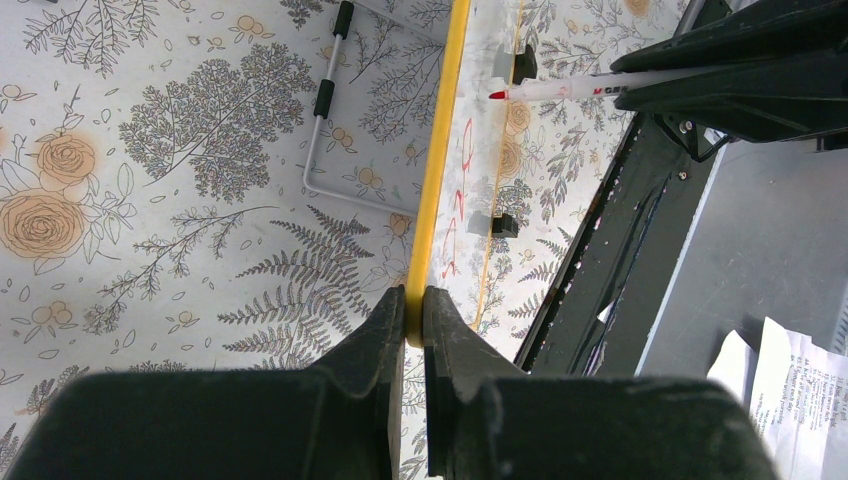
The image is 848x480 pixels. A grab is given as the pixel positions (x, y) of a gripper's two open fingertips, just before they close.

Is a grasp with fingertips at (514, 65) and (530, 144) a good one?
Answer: Yes

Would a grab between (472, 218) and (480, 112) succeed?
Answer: No

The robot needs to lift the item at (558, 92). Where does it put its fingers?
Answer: [[511, 74], [518, 136]]

